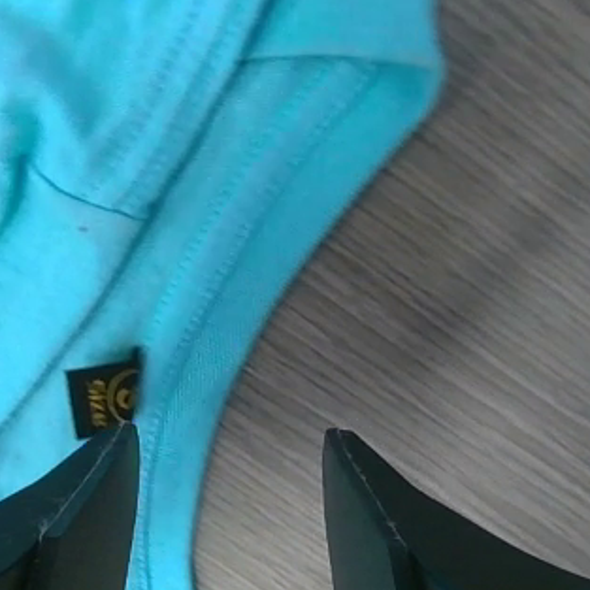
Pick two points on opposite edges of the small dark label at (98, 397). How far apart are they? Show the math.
Physical span ≈ 1.5 cm
Edges: (72, 406), (136, 386)
Span in the image = √((136 − 72)² + (406 − 386)²) = 67 px
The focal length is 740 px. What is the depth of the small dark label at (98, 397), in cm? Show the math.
Depth = focal length × physical span / span in the image = 740 × 1.5 / 67 = 16.6 cm
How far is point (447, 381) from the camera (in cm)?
16.7
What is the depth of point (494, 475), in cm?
17.3
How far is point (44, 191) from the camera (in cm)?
14.8
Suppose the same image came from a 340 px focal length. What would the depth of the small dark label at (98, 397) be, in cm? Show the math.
Depth = focal length × physical span / span in the image = 340 × 1.5 / 67 = 7.6 cm
